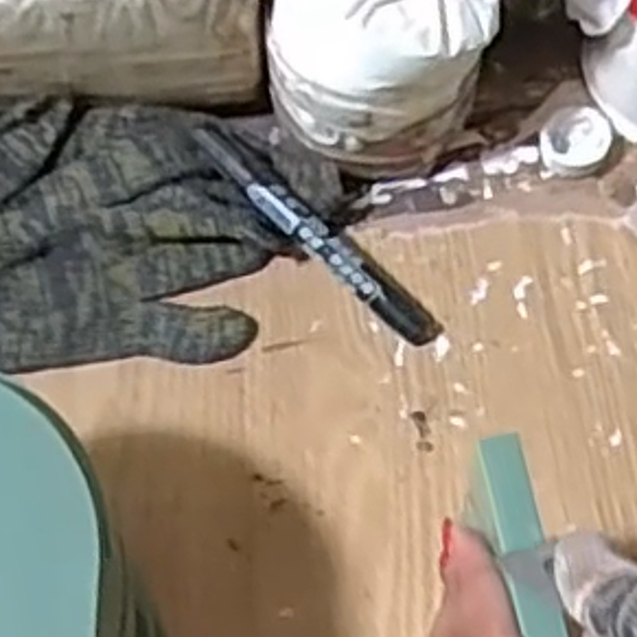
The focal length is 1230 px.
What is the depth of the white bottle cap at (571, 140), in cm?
54.5
